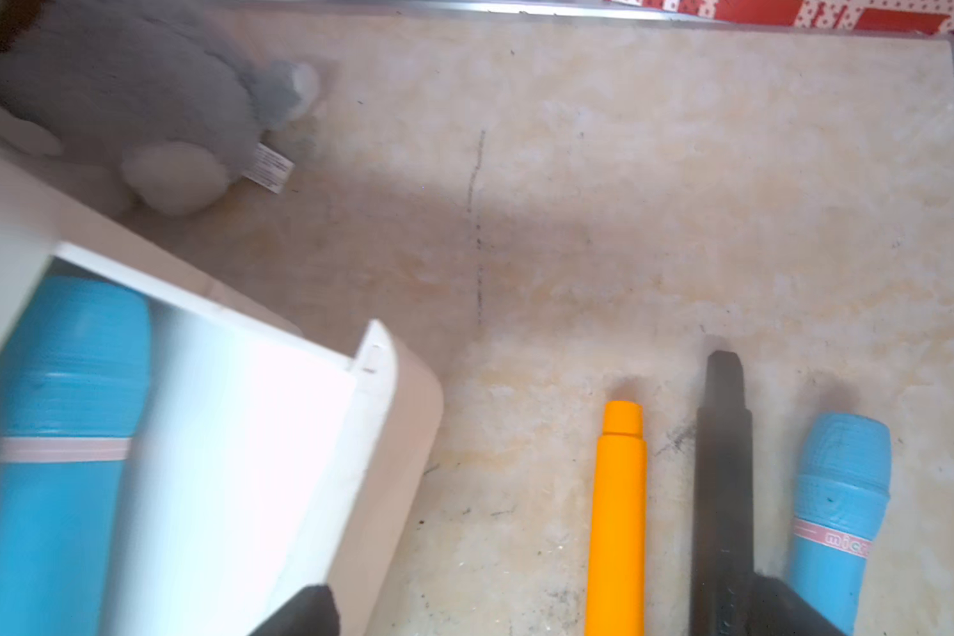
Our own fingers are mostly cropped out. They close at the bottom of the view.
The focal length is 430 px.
how far do I still have to push forward to be even with the grey plush toy at [137, 111]
[millimeters] A rough figure will do. Use a full sentence.
Answer:
Projected onto the approach axis, the distance from the fingertips to the grey plush toy at [137, 111] comes to 233 mm.
How far forward until the jaws are level with the orange microphone at [615, 564]? [millimeters] A rough figure will do. Use a full sentence.
Answer:
Moving straight along its axis, the tool tip reaches the level of the orange microphone at [615, 564] after 109 mm.
What direction, left or right, puts the gripper in line with the blue microphone at [57, 476]? Use a full sentence.
Answer:
Relative to my fingers, the blue microphone at [57, 476] is on my left.
Distance the end effector must still advance to draw even with the blue microphone at [57, 476]? [millimeters] A rough figure will do. Use a full sentence.
Answer:
The forward offset of the blue microphone at [57, 476] from the gripper's fingertips along the tool axis is 70 mm.
Which way is the grey plush toy at [137, 111] from the fingertips, left or right, and how far? [millimeters] A rough figure will do. Use a full sentence.
Answer:
Seen from the wrist camera, the grey plush toy at [137, 111] is offset from the fingertips by 242 mm to the left.
Looking at the image, is the orange microphone at [615, 564] situated on the gripper's left or right? Use a full sentence.
Answer:
In this image, the orange microphone at [615, 564] sits on the gripper's right.
wrist cam: the grey plush toy at [137, 111] above or below the jaws' center line, how far
[millimeters] A rough figure will do. Use a full sentence.
Answer:
The up/down offset of the grey plush toy at [137, 111] from the tool axis, in the gripper frame, is 106 mm up.
